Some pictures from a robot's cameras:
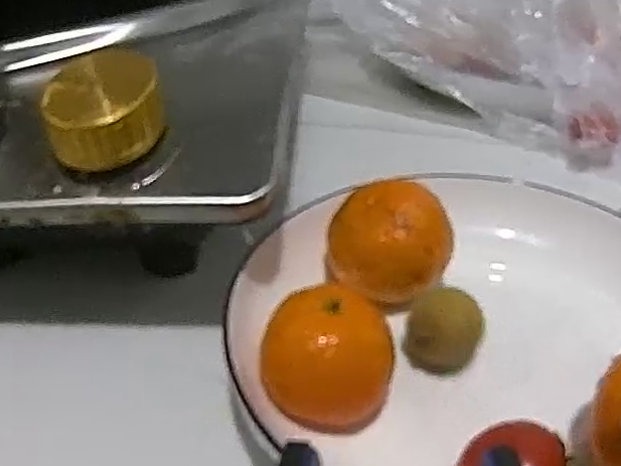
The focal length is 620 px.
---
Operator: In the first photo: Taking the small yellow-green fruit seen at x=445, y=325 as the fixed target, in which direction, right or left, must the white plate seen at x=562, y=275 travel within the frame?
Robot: Left.
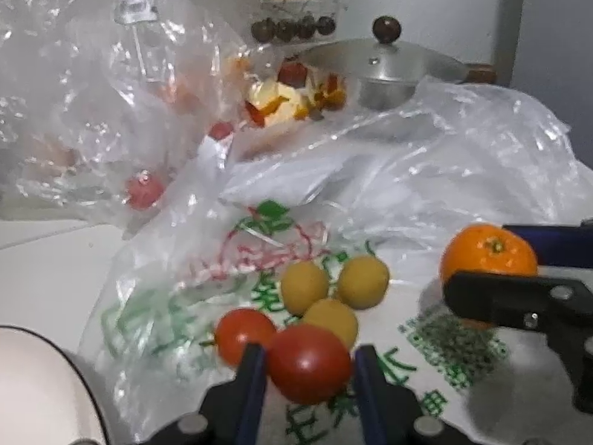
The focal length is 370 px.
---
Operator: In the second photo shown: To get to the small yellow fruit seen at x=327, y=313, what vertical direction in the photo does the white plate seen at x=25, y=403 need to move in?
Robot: Up.
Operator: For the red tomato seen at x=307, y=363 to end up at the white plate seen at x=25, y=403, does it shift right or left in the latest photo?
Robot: Left.
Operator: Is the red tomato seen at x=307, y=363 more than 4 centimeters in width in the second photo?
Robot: No.
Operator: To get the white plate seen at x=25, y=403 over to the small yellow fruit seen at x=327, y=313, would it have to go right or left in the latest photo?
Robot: Right.
